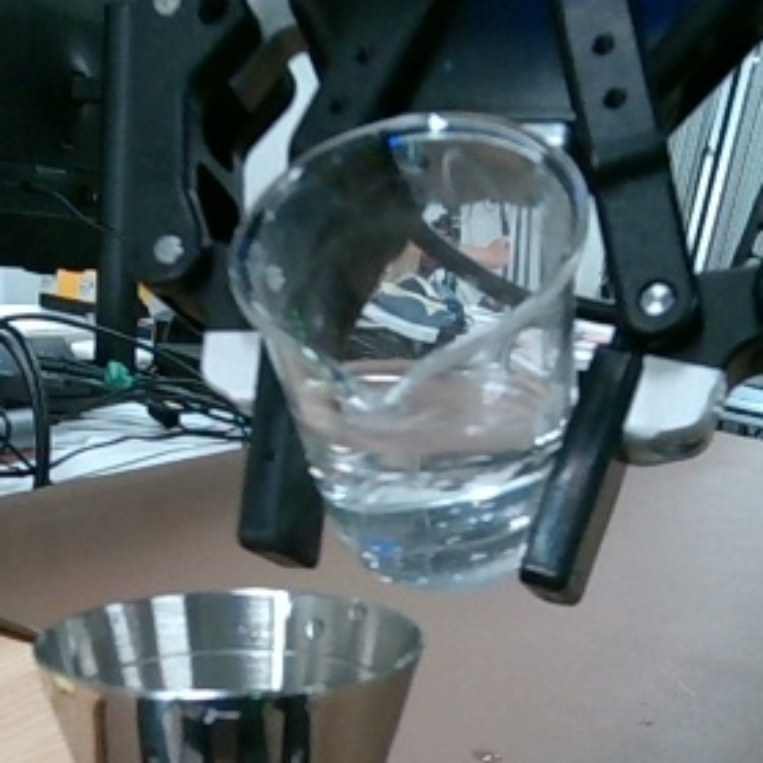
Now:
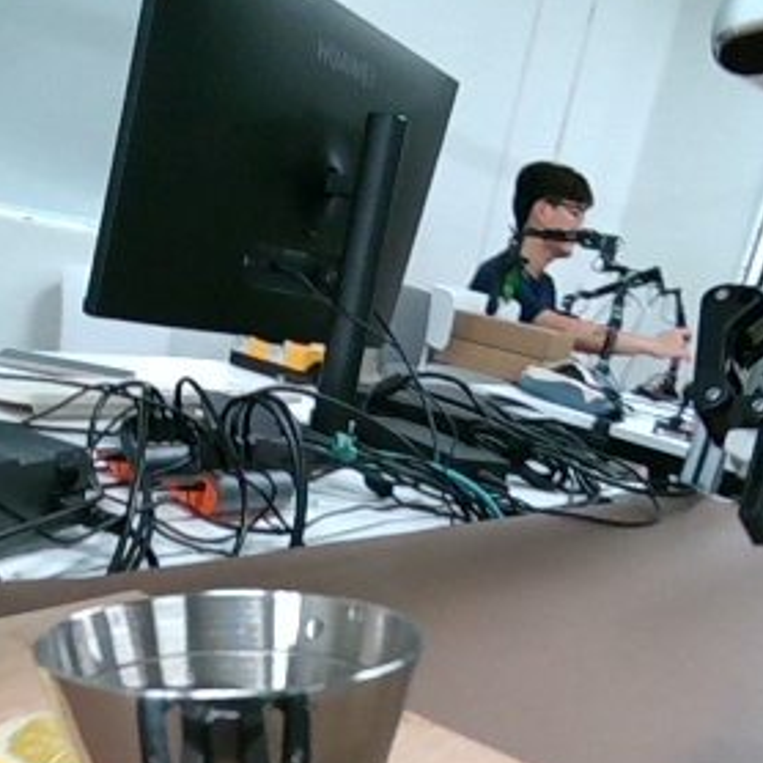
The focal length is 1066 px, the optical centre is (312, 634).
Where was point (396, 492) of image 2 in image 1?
[183, 420]
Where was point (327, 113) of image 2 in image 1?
[59, 8]
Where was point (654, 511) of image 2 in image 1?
hidden
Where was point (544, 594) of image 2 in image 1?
hidden
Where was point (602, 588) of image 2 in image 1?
hidden
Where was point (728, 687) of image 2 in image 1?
[505, 587]
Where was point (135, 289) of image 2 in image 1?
out of view
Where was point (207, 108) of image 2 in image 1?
out of view
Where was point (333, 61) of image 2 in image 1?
out of view
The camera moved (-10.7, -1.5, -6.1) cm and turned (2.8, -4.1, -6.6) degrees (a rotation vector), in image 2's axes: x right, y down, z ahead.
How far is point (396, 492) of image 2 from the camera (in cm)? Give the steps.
In image 1: (183, 420)
Lens distortion: small
With the camera's turn undone = (183, 420) rotated by (-2.8, 4.1, 6.6) degrees = (283, 466)
Shift in x = 283 - 396 = -113 px
Pixels from centre = 283 - 312 = -29 px
Depth = (focal length · move right - pixels from centre · move ahead) / shift = (1066 · (-10.7) - (-29) · (-6.1)) / (-113) = (-11406.2 - 176.9) / (-113) = -11583.1 / (-113) = 102.5 cm
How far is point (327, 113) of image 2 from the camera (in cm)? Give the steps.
In image 1: (59, 8)
Lens distortion: small
With the camera's turn undone = (59, 8) rotated by (-2.8, 4.1, 6.6) degrees = (211, 63)
Shift in x = 211 - 327 = -116 px
Pixels from centre = 211 - 312 = -101 px
Depth = (focal length · move right - pixels from centre · move ahead) / shift = (1066 · (-10.7) - (-101) · (-6.1)) / (-116) = (-11406.2 - 616.1) / (-116) = -12022.3 / (-116) = 103.6 cm
